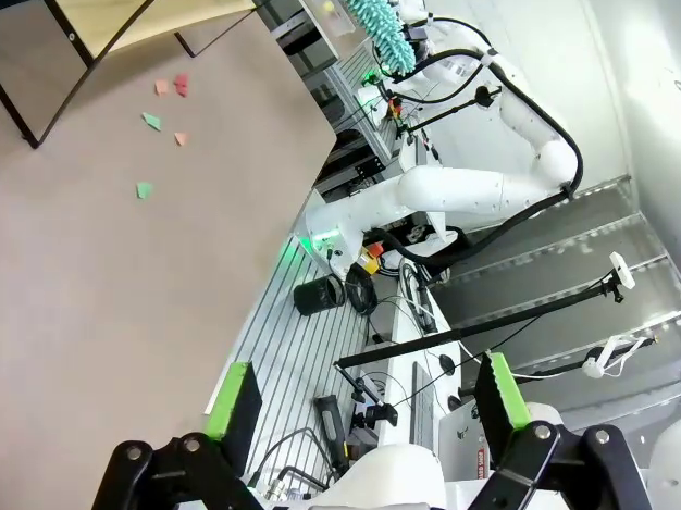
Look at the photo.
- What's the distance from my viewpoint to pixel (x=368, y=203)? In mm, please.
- 1017 mm
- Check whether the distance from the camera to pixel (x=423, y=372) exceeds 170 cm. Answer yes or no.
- No
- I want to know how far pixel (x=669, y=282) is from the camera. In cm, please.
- 258.6 cm
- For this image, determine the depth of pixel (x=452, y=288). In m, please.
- 4.013 m
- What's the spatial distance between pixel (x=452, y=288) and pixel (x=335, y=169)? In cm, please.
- 224.4 cm
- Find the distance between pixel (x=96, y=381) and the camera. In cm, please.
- 34.7 cm
